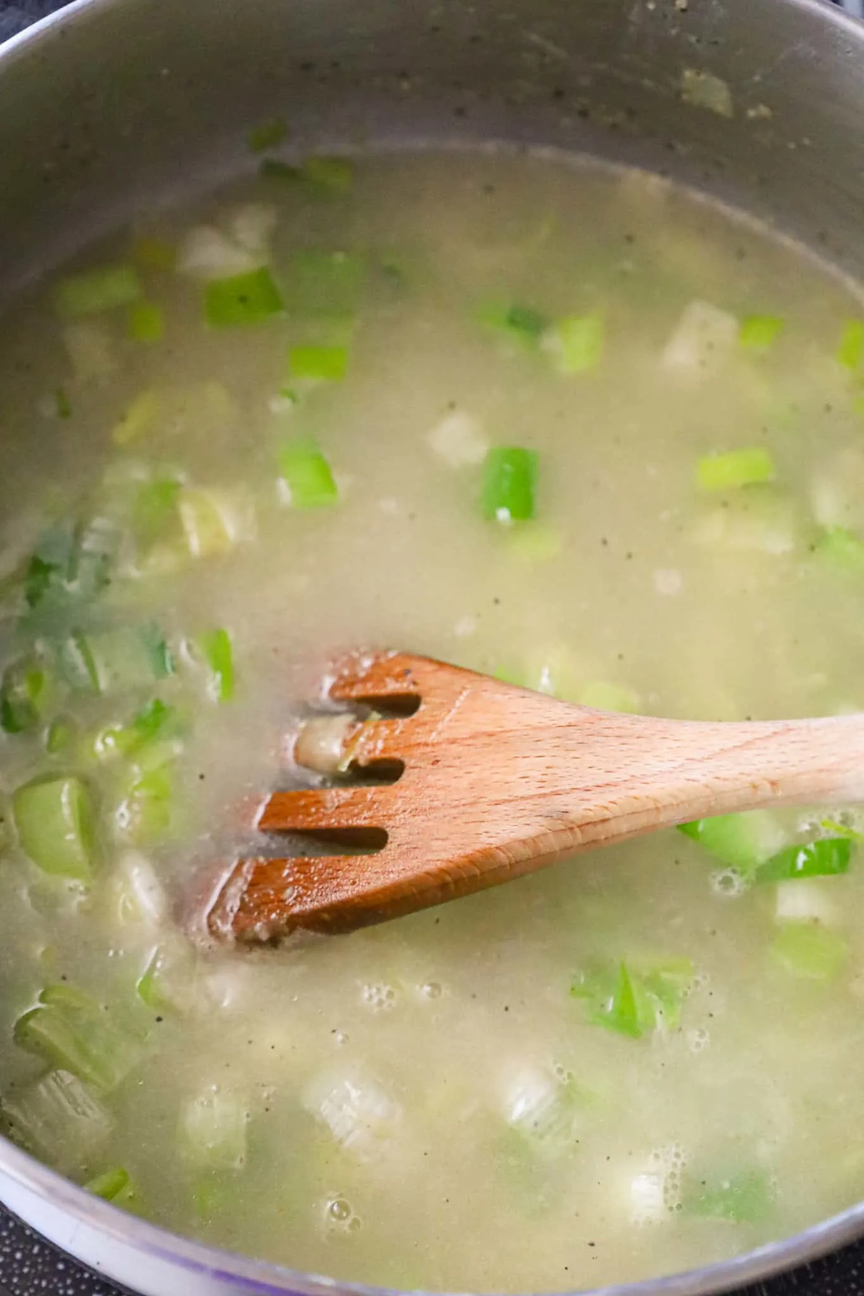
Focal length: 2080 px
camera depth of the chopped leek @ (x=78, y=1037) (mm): 413
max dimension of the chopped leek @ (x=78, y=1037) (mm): 23
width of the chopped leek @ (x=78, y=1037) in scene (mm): 15
